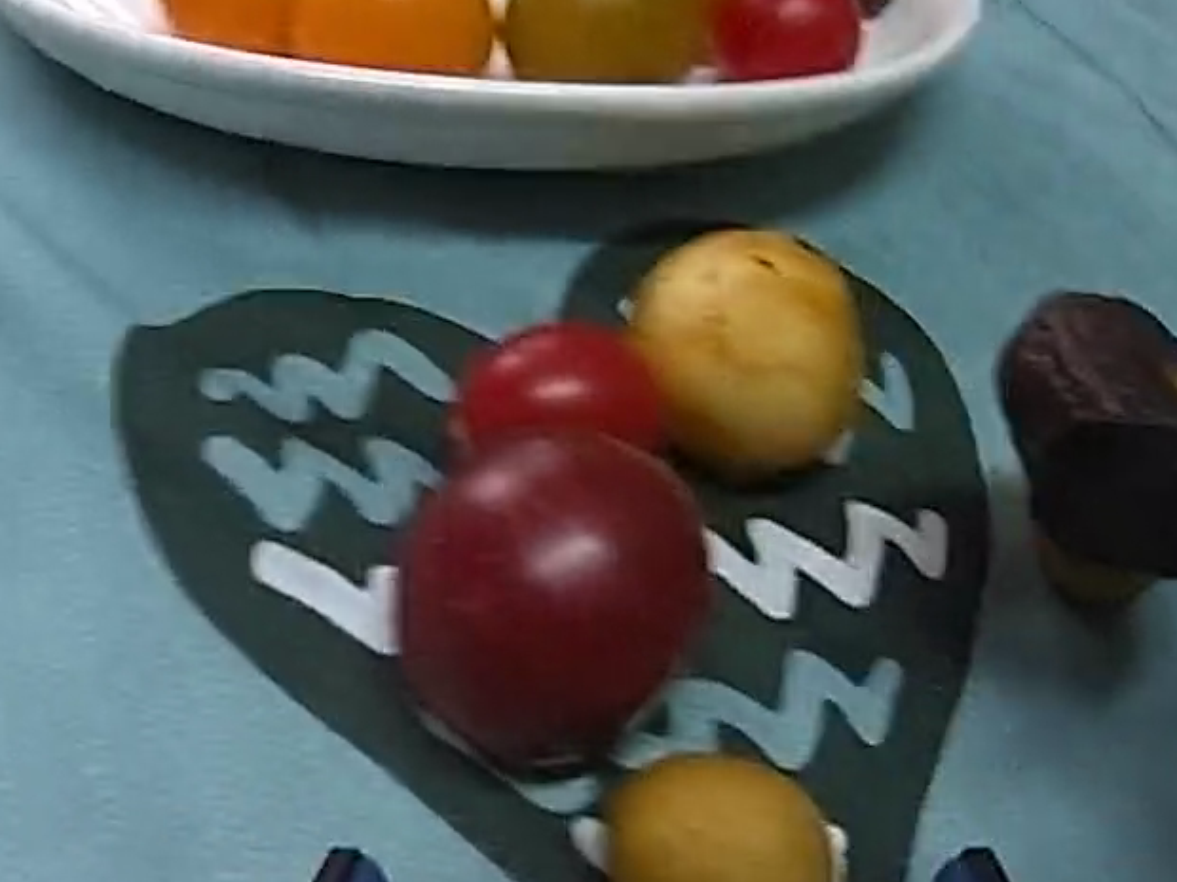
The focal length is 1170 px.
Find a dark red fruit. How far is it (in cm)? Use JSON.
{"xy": [557, 569], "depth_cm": 12.7}
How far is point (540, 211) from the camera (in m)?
0.21
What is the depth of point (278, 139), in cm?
18.9
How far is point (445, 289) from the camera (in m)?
0.20
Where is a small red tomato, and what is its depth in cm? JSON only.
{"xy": [800, 21], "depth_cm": 22.2}
